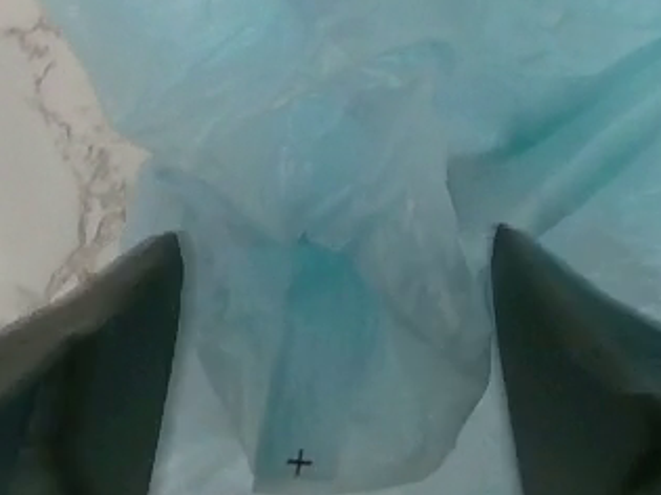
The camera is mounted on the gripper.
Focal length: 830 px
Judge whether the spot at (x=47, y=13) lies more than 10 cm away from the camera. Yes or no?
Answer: yes
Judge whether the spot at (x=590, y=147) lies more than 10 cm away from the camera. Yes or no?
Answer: yes
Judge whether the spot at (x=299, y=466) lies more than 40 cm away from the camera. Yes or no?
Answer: no
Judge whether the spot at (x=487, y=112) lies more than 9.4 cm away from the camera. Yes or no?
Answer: yes
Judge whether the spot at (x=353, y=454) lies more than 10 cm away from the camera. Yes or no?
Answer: yes
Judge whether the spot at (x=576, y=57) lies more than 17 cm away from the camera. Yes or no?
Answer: yes
